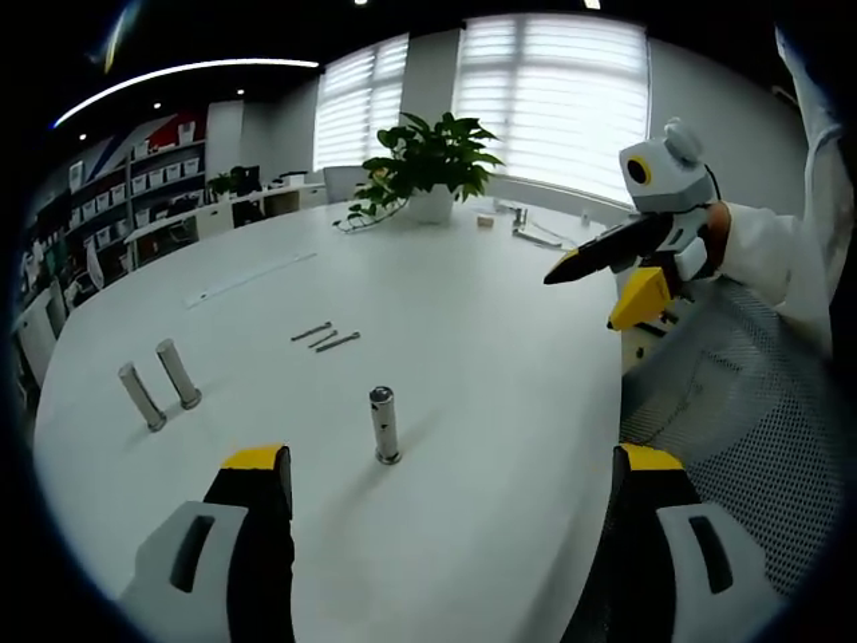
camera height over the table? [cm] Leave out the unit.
17.6
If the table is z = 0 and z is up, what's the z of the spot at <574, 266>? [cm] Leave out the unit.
10.3
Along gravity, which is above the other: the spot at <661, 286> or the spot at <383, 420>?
spot at <661, 286>
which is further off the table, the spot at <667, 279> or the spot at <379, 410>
spot at <667, 279>
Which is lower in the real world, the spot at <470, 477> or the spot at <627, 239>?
spot at <470, 477>
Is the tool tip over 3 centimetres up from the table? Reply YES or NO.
YES
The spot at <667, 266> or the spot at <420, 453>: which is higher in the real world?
spot at <667, 266>
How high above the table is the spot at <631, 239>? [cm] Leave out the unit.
14.7
